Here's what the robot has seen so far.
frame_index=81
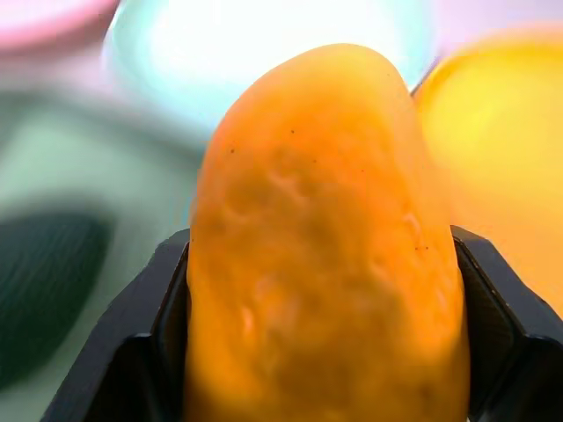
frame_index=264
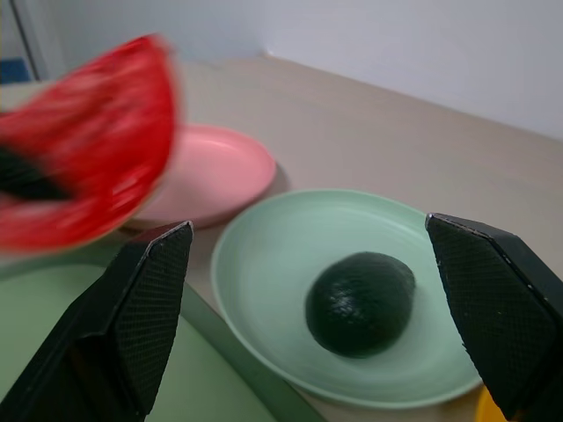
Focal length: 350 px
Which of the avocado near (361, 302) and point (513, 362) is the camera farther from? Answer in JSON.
{"result": "avocado near (361, 302)"}

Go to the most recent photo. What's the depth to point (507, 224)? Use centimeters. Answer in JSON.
{"result_cm": 32.3}

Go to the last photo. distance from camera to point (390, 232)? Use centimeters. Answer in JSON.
{"result_cm": 28.9}

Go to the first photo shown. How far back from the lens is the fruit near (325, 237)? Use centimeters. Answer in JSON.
{"result_cm": 5.8}

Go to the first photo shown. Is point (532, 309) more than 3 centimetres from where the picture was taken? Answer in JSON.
{"result": true}

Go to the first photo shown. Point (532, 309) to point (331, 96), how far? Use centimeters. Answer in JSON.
{"result_cm": 5.2}

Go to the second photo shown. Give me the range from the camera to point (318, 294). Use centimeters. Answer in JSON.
{"result_cm": 19.9}

